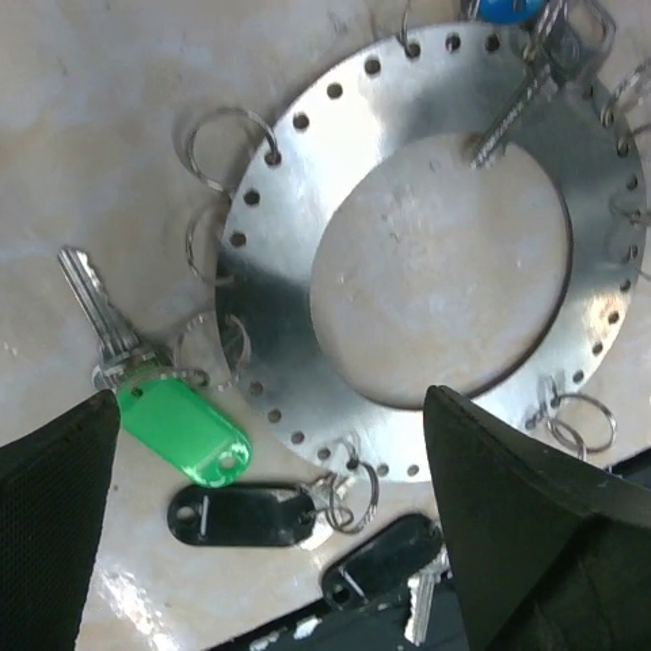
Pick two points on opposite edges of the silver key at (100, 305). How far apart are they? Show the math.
Physical span: about 3.8 cm
Edge pixels: (75, 249), (131, 374)
Apparent span = sqrt((131 - 75)^2 + (374 - 249)^2) = 137 px
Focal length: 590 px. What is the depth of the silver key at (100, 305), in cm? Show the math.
Depth = focal length * physical span / apparent span = 590 * 3.8 / 137 = 16.4 cm
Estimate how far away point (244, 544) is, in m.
0.19
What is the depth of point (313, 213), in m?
0.16
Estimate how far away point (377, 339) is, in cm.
18.1
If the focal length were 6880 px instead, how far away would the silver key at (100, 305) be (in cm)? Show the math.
Depth = focal length * physical span / apparent span = 6880 * 3.8 / 137 = 190.8 cm
